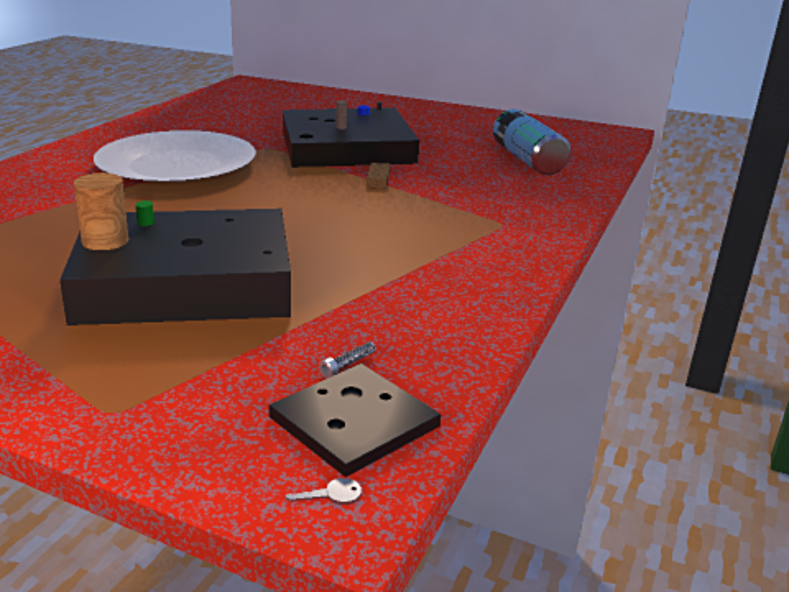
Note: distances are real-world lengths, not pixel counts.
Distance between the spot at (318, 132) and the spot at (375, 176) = 14.3 centimeters
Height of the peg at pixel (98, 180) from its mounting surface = 5.8 centimeters
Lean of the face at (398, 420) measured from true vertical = 90 degrees
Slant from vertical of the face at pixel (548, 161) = 1 degree
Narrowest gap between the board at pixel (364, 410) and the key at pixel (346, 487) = 0.4 centimeters
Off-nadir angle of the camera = 63 degrees
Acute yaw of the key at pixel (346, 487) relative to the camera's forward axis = 66 degrees
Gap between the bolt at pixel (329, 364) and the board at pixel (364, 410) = 0.6 centimeters
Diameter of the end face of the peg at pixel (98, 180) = 4.2 centimeters
